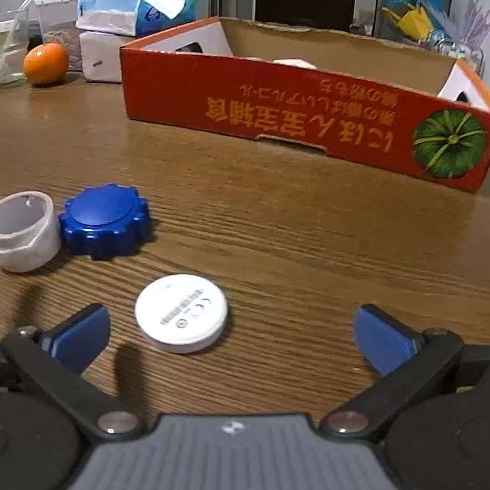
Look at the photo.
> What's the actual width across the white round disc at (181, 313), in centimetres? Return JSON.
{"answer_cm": 4.1}
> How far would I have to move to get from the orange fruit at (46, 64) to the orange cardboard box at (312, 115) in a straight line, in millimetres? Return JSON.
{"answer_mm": 356}
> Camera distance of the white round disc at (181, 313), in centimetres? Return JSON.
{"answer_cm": 16.3}
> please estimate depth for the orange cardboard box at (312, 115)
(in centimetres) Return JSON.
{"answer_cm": 28.6}
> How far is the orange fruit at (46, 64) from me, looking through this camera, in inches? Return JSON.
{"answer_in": 17.1}
